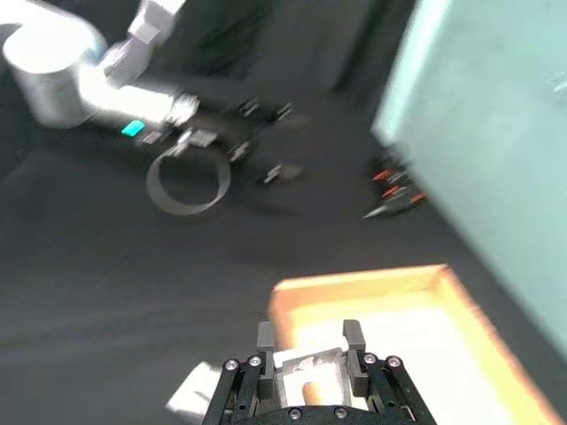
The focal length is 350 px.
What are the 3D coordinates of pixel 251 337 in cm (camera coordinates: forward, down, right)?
(33.0, 11.8, -3.0)

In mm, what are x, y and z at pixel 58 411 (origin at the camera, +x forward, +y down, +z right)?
(254, 146, -165)

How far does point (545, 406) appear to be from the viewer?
0.340m

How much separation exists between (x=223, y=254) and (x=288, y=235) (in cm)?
8.9

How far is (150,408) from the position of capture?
0.267m

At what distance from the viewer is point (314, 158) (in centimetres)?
60.2

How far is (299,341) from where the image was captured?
33.7cm

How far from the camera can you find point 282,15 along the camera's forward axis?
30.69 inches

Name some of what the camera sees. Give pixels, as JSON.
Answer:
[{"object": "angle iron", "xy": [306, 366]}]

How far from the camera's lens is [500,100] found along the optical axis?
76.4cm

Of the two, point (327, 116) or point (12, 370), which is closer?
point (12, 370)

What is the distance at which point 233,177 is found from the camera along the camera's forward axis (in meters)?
0.512

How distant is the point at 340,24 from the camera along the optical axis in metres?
0.800

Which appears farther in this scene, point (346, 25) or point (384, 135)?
point (384, 135)

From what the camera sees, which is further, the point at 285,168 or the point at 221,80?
the point at 221,80

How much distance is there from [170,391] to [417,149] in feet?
3.122

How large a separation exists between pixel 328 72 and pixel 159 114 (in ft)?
2.005

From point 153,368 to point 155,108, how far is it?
24.7 cm
